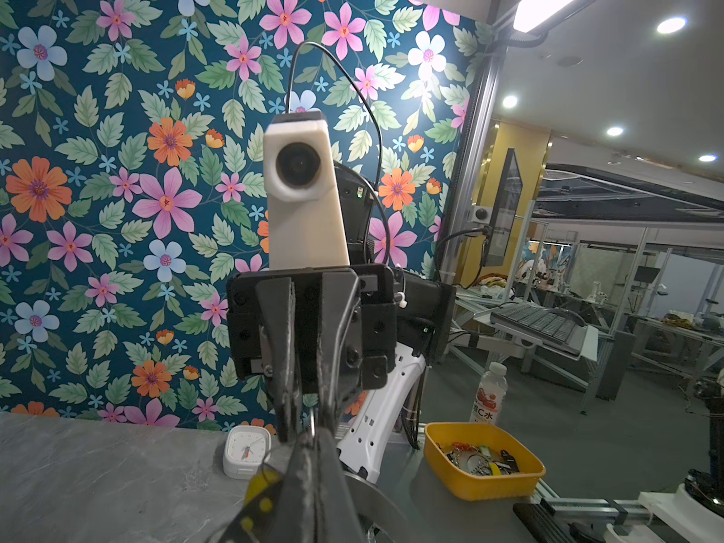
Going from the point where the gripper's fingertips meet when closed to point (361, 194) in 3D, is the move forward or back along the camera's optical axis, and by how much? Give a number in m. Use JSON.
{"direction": "forward", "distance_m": 0.183}

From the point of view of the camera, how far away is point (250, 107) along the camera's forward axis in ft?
2.03

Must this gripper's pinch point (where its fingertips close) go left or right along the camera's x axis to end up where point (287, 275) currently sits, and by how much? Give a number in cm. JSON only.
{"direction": "left", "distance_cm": 3.0}

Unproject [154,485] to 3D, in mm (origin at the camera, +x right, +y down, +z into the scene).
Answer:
(-364, 353, 480)

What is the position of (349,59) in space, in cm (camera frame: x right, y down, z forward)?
(-3.2, -42.3, 65.8)

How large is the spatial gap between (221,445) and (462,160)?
0.81 m

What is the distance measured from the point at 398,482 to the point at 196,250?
0.64m

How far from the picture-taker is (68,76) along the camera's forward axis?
51.7cm

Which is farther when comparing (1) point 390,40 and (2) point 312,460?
(1) point 390,40

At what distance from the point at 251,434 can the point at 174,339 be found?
271mm

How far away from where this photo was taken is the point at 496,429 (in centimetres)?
83.4

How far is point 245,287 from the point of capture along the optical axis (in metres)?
0.18

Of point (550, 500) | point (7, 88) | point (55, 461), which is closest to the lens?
point (55, 461)

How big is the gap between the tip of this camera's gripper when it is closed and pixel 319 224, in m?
0.12

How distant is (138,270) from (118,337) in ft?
0.51

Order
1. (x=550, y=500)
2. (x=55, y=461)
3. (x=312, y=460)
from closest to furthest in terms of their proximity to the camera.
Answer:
1. (x=312, y=460)
2. (x=55, y=461)
3. (x=550, y=500)

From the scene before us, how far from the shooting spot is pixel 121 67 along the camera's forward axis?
54.0 cm

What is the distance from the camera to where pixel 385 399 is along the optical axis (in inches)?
19.12

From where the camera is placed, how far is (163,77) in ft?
1.85

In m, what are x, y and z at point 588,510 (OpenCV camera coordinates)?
(0.466, 0.469, 0.712)

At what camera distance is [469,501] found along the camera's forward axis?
2.161 feet

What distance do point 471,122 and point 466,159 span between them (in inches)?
3.02

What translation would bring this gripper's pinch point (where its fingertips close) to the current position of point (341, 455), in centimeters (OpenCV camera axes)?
(-1.9, 21.0, 36.6)

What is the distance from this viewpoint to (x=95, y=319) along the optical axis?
1.952ft

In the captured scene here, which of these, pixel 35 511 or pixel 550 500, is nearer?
pixel 35 511

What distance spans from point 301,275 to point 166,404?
71.8 centimetres

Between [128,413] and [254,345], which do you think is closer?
[254,345]
